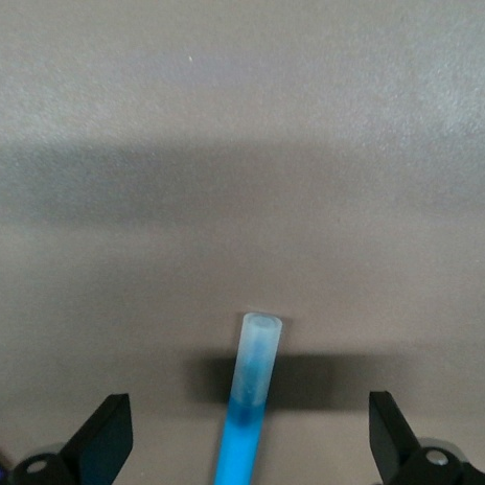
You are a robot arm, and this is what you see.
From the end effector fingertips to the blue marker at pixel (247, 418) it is 0.8 cm.
